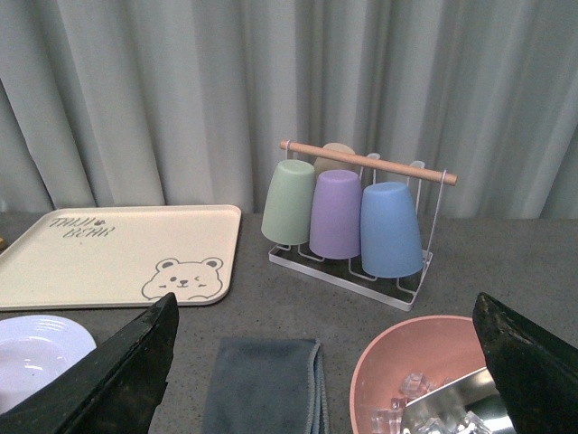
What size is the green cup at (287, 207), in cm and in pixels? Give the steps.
Actual size ≈ 12.0 cm
Edges: (283, 244), (293, 160)
Size in pixels = √((293 − 283)² + (244 − 160)²) = 85 px
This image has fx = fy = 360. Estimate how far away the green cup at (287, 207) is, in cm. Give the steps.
Depth = focal length × actual size / size in pixels = 360 × 12.0 / 85 = 50.8 cm
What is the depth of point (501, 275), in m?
0.544
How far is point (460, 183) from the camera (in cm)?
69.0
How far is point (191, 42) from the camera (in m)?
0.551
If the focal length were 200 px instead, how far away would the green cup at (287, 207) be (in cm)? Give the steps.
Depth = focal length × actual size / size in pixels = 200 × 12.0 / 85 = 28.2 cm
